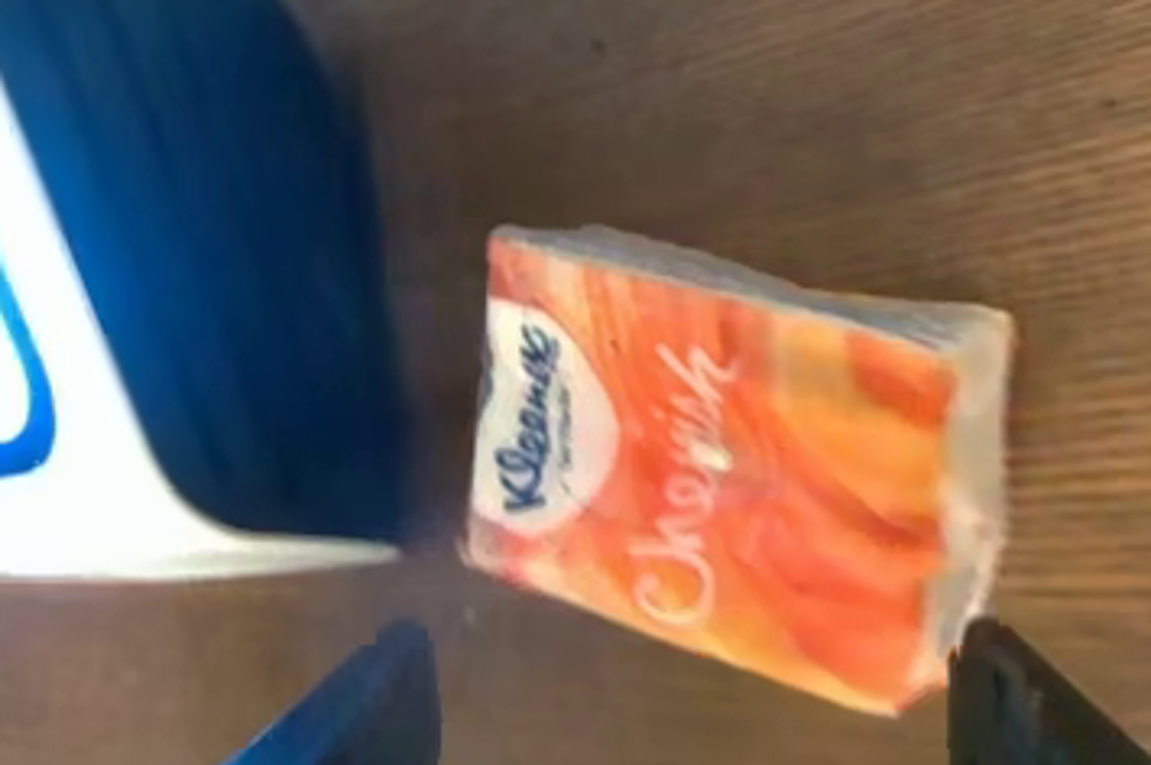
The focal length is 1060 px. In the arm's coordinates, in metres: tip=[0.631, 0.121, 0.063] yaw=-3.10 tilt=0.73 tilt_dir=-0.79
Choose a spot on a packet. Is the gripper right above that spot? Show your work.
Packet: at (740, 455)
Spot straight below the gripper: (826, 610)
Error right in the picture ≈ -0.009 m
Error up in the picture ≈ 0.017 m
Picture right, in the arm's axes = (cos(yaw), sin(yaw)) = (cos(-3.10), sin(-3.10)) = (-0.999, -0.042)
Picture up, in the arm's axes = (-sin(yaw), cos(yaw)) = (0.042, -0.999)
Move = error right * picture right + error up * picture up = -0.009 * (-0.999, -0.042) + 0.017 * (0.042, -0.999) = (0.010, -0.017) m
Target = tip + move = (0.631, 0.121) + (0.010, -0.017) = (0.641, 0.104) m
Length of the move = sqrt(0.010^2 + (-0.017)^2) = 0.01972 m
Lined up (within 0.02 m)? 0.01972 < 0.02, so yes
